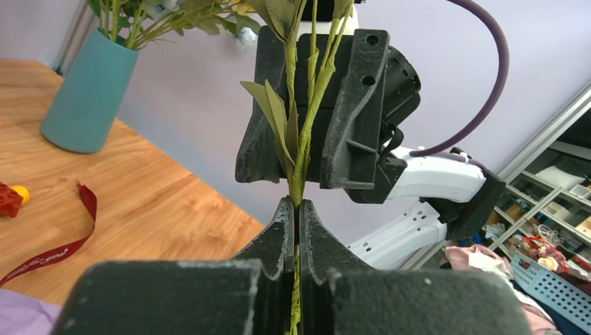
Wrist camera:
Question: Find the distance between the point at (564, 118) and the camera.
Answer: 25.6 in

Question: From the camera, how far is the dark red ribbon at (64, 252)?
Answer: 14.8 in

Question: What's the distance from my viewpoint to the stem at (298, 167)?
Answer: 5.2 in

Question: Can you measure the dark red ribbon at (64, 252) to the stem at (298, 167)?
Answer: 15.8 in

